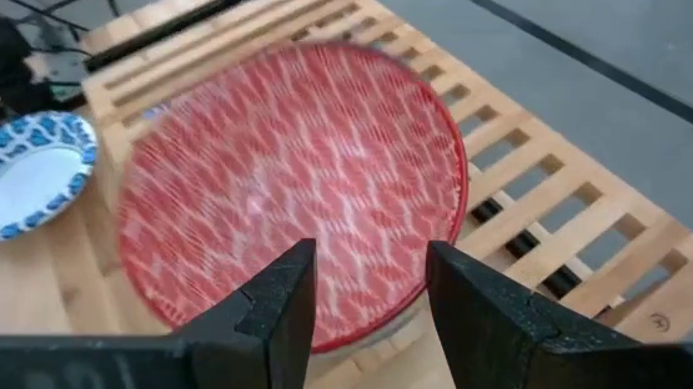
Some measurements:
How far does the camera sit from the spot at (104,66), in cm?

About 60.4 cm from the camera.

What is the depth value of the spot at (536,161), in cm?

I'd say 25.7 cm.

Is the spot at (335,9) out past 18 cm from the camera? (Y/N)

Y

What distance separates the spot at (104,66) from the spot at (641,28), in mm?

I get 2151 mm.

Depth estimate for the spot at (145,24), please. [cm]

Roughly 66.6 cm from the viewpoint.

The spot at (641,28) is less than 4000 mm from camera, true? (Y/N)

Y

